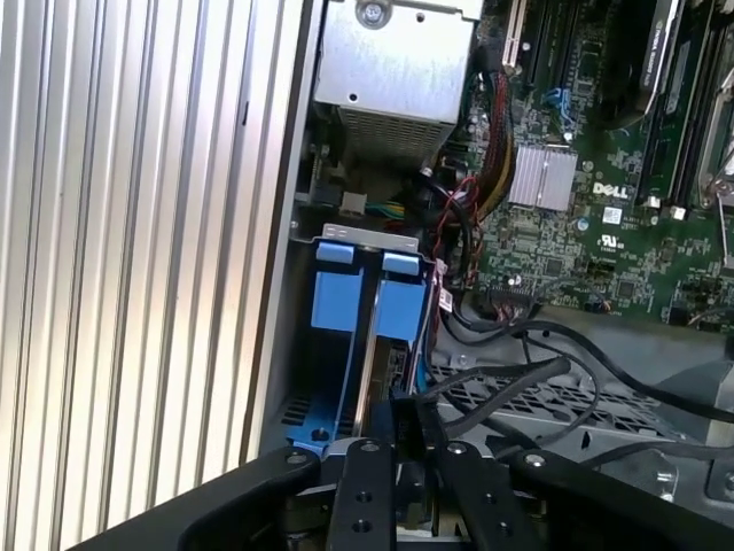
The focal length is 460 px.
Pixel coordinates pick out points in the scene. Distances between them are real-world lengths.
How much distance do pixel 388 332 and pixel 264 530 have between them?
125 mm

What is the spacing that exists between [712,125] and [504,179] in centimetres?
18.7

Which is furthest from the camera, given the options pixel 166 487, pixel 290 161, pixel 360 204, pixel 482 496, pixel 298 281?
pixel 166 487

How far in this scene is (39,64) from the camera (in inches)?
13.84

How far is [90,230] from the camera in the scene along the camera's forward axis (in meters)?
0.361

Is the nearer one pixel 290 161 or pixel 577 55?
pixel 290 161

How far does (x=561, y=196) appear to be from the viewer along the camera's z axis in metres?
0.331

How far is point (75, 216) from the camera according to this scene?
360 millimetres

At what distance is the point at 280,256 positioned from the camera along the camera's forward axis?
20.0 centimetres

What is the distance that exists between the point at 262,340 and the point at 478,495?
0.137 metres

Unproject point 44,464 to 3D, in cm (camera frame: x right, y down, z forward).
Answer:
(-27.2, 15.4, 37.9)

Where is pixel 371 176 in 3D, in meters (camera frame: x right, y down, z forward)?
(0.004, -0.077, 0.334)

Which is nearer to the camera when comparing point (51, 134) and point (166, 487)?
point (51, 134)

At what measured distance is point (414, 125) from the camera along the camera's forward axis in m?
0.206

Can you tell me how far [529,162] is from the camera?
0.329 m

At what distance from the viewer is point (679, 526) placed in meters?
0.074

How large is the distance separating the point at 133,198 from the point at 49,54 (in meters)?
0.127

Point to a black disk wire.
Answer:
(522, 387)
